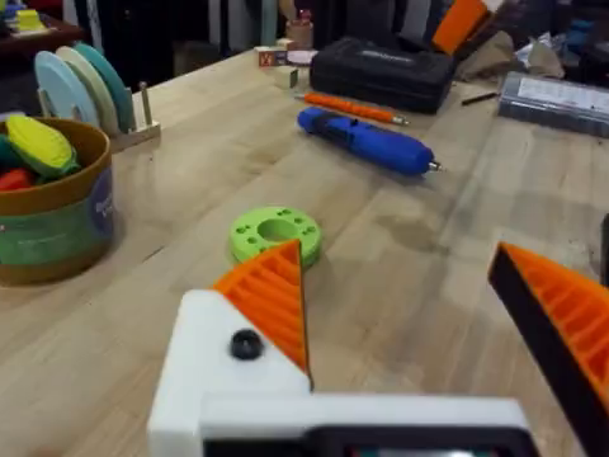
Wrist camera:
The blue screwdriver at column 368, row 140 has a width of 5 cm.
The bucket at column 28, row 217 and the blue screwdriver at column 368, row 140 sit about 40 cm from each other.
Along its longest axis, the blue screwdriver at column 368, row 140 measures 21 cm.
Seen from the camera, the blue screwdriver at column 368, row 140 lies at a depth of 60 cm.
The depth of the black case at column 382, row 70 is 77 cm.
